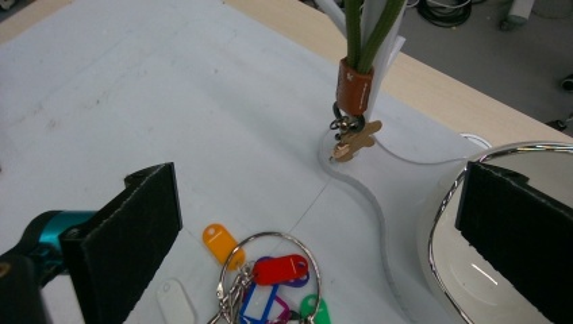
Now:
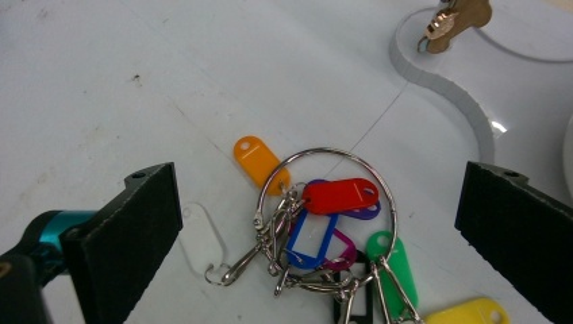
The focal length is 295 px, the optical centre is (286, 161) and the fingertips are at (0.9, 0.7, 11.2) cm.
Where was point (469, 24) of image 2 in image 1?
[361, 146]
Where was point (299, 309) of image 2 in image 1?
out of view
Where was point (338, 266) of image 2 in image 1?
out of view
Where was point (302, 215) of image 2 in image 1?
[252, 287]
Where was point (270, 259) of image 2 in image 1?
[229, 322]
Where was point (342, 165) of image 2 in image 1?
[282, 244]
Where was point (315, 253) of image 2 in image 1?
[260, 316]
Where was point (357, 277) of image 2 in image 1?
out of view
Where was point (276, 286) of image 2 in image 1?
out of view
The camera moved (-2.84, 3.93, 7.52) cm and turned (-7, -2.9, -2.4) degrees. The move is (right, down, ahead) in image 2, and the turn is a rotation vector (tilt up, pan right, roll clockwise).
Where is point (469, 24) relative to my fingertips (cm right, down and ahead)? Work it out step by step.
Match in image 1: (361, 146)
Lens distortion: small
Corrected for the turn = (361, 146) rotated by (7, 2.9, 2.4) degrees = (380, 113)
Shift in x = 380 - 469 = -89 px
Pixels from centre = 380 - 286 = 94 px
Depth = (focal length * move right - pixels from centre * move ahead) / shift = (295 * (-2.84) - 94 * 7.52) / (-89) = (-837.8 - 706.88) / (-89) = -1544.68 / (-89) = 17.4 cm
Right of the camera: about 11.0 cm
Down from the camera: about -8.1 cm
From the fingertips = (right, down, depth) - fingertips = (11.0, -8.1, 17.4) - (0.9, 0.7, 11.2) = (10.1, -8.8, 6.2) cm
Between the fingers? no
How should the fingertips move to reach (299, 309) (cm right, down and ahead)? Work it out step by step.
Match in image 1: out of view, so can't triangulate
Estimated depth: about 17.0 cm
Right of the camera = (x - centre x) * depth / focal length = (299 - 286) * 17.0 / 295 = 0.7 cm
Down from the camera = (y - centre y) * depth / focal length = (309 - 161) * 17.0 / 295 = 8.5 cm
From the fingertips = (right, down, depth) - fingertips = (0.7, 8.5, 17.0) - (0.9, 0.7, 11.2) = (-0.2, 7.8, 5.8) cm
Between the fingers? no
